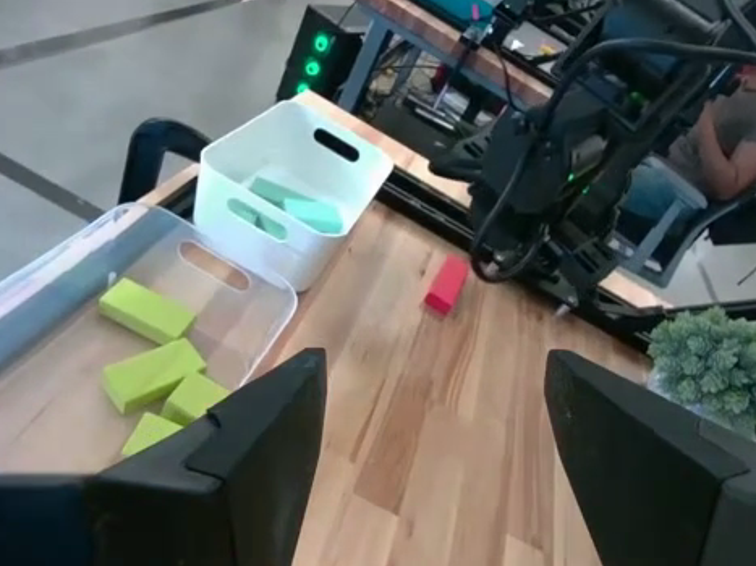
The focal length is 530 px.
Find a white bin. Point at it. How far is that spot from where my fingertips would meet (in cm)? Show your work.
Where the fingertips would meet: at (447, 376), depth: about 11.0 cm
White bin: at (292, 147), depth: about 57.9 cm
Ahead = object depth - fingertip depth = 57.9 - 11.0 = 46.9 cm
Right of the fingertips: about -12.7 cm
Down from the fingertips: about -17.0 cm
Distance = sqrt(ahead^2 + right^2 + down^2) = sqrt(46.9^2 + (-12.7)^2 + (-17.0)^2) = 51.5 cm
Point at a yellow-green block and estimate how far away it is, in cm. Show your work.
Pixel: (148, 312)
Edges: (105, 293), (185, 331)
Apparent size = sqrt((185 - 105)^2 + (331 - 293)^2) = 89 px
Physical size: about 6.2 cm
Depth = focal length * physical size / apparent size = 530 * 6.2 / 89 = 36.9 cm
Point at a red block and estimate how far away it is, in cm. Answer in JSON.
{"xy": [450, 278], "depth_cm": 58.7}
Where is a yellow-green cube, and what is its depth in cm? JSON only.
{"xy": [141, 379], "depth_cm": 33.5}
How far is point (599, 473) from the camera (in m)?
0.09
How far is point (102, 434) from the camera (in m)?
0.32
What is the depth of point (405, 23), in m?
1.51
